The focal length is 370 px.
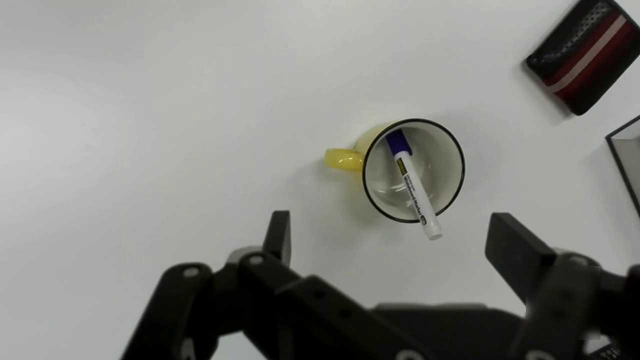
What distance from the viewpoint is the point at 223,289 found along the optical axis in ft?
0.364

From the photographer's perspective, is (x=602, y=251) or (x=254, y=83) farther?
(x=602, y=251)

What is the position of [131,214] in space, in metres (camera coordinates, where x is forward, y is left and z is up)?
(0.399, 0.207, -0.036)

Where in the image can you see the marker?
(415, 187)

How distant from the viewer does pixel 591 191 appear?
44.9cm

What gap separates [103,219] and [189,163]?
111 mm

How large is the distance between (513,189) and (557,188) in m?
0.056

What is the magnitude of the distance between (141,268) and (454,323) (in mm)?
402

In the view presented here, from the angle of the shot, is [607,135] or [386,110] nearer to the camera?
[386,110]

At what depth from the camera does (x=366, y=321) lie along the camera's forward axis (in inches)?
3.23

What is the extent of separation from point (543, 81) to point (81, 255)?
542 millimetres

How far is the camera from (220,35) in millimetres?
374

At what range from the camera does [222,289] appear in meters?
0.111

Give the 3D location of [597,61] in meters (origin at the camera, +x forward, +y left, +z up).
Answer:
(0.393, -0.294, 0.129)

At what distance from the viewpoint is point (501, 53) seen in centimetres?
40.5

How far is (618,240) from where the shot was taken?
466 mm

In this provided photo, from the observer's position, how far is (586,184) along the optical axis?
0.446 m

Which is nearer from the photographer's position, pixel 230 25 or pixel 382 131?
pixel 382 131
